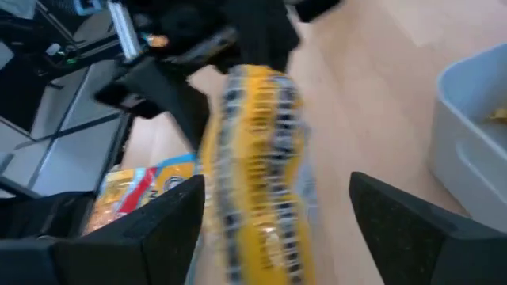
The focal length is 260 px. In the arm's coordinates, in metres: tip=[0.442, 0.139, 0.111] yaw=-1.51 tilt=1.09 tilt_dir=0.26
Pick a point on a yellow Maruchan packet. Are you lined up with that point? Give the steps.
Yellow Maruchan packet: pixel (250, 195)
Spot straight below the gripper: (278, 187)
Error right in the image ≈ -0.009 m
Error up in the image ≈ -0.006 m
Image right, in the arm's axes = (cos(yaw), sin(yaw)) = (cos(-1.51), sin(-1.51)) = (0.061, -0.998)
Image up, in the arm's axes = (-sin(yaw), cos(yaw)) = (0.998, 0.061)
Move = error right × image right + error up × image up = -0.009 × (0.061, -0.998) + (-0.006) × (0.998, 0.061) = (-0.007, 0.009) m
New position = tip + move = (0.442, 0.139) + (-0.007, 0.009) = (0.435, 0.148) m
Length of the move = √((-0.007)² + 0.009²) = 0.011 m
Lined up (within 0.02 m)? 0.011 < 0.02, so yes
